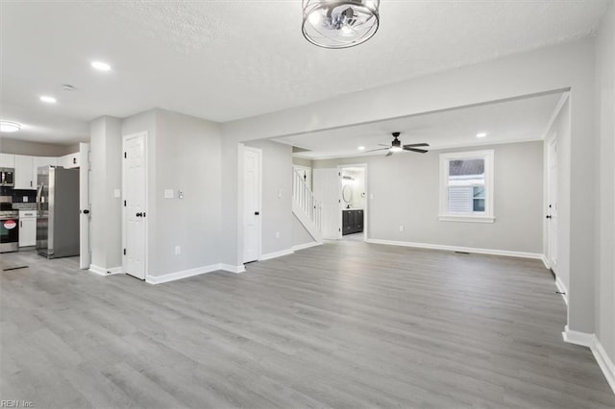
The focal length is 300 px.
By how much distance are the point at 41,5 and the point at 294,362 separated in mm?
3089

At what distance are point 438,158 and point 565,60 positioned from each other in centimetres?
501

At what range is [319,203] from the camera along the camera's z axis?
29.5 feet

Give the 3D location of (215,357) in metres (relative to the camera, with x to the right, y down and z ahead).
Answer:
(-0.71, 1.19, 2.34)

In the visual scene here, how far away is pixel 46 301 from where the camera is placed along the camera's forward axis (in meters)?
3.54

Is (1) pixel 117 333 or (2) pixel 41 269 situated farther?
(2) pixel 41 269

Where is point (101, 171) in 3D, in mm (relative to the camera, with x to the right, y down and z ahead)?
(-3366, -541, 4918)

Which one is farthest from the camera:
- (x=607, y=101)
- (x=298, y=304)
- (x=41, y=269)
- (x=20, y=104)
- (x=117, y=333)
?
(x=41, y=269)

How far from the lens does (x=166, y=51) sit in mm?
2684

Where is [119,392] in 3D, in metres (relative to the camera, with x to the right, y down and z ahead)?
(-1.20, 1.20, 1.92)

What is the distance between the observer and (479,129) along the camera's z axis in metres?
5.40

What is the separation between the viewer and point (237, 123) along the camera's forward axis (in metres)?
4.96

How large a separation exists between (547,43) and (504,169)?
474 centimetres

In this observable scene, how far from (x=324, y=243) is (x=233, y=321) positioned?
5.44m

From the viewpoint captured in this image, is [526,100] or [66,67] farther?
[526,100]

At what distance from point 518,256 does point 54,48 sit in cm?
808

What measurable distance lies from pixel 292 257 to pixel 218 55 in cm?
433

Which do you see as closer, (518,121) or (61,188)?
(518,121)

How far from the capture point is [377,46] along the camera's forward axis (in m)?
2.60

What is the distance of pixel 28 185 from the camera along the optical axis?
276 inches

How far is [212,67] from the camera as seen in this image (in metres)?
3.03

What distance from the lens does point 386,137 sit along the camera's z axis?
6254 mm

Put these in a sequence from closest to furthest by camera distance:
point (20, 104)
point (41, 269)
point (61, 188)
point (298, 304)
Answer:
point (298, 304) < point (20, 104) < point (41, 269) < point (61, 188)
